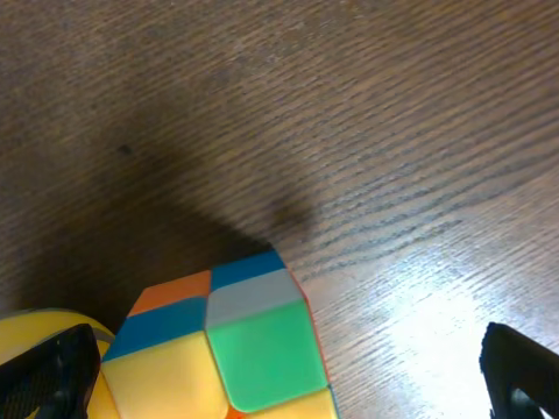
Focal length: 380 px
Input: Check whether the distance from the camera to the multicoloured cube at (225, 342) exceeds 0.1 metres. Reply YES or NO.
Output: NO
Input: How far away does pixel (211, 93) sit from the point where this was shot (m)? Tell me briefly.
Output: Roughly 0.127 metres.
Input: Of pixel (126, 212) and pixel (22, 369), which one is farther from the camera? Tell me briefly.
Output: Pixel (126, 212) is further away.
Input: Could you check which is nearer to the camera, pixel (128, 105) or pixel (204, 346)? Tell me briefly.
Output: I'd say pixel (204, 346).
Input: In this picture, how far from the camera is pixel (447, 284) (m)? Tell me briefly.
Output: Pixel (447, 284) sits about 0.149 metres away.
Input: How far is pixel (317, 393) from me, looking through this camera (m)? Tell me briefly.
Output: 0.089 metres, roughly.
